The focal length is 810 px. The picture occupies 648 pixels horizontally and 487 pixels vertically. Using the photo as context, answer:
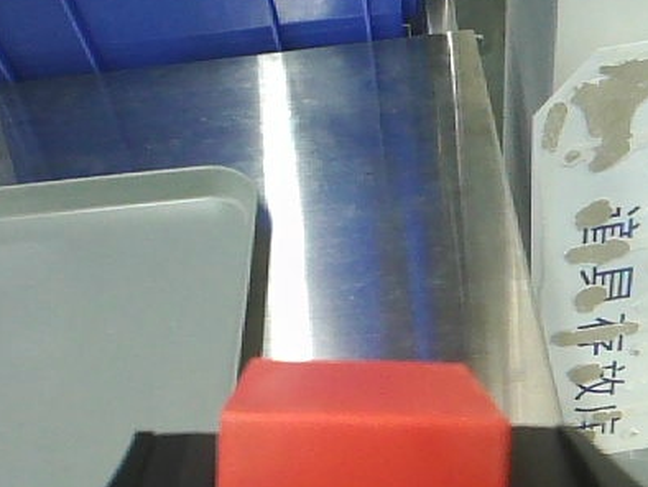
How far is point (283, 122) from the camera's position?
50.4 cm

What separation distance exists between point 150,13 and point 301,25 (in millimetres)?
104

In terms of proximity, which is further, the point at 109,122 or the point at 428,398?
the point at 109,122

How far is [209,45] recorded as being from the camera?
1.922 feet

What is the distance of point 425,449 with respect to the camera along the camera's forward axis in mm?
91

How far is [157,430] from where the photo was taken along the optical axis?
1.140 feet

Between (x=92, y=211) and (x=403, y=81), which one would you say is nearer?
(x=92, y=211)

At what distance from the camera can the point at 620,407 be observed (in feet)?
3.511

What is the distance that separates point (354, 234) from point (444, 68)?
160 millimetres

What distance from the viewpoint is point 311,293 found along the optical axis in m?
0.392

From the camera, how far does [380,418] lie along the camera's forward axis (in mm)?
91

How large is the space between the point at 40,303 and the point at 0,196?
86mm

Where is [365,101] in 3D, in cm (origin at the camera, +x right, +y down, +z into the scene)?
(2.7, -8.9, 50.9)

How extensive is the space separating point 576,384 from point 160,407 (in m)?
0.798

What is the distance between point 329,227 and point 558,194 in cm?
49.5

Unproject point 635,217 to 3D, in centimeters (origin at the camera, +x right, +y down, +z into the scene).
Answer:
(33.9, -2.8, 87.6)

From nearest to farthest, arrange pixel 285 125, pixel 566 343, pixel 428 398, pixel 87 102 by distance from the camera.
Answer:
pixel 428 398
pixel 285 125
pixel 87 102
pixel 566 343

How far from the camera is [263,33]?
1.895 feet

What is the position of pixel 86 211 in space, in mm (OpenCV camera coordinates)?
(-132, -18, 461)

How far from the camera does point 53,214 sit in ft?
1.519

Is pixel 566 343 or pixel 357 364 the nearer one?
pixel 357 364

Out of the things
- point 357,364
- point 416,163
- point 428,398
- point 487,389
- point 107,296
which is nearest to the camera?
point 428,398

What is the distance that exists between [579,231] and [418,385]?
823 millimetres
